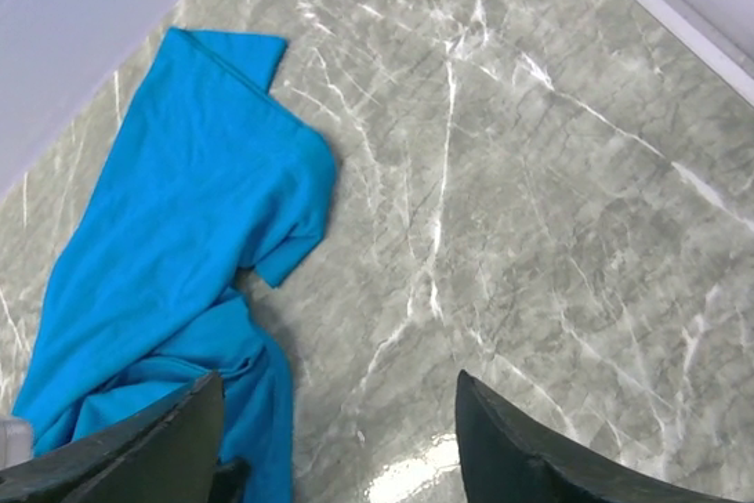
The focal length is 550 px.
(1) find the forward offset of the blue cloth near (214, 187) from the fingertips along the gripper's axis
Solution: 24.9 cm
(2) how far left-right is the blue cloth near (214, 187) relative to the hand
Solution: left 10.1 cm
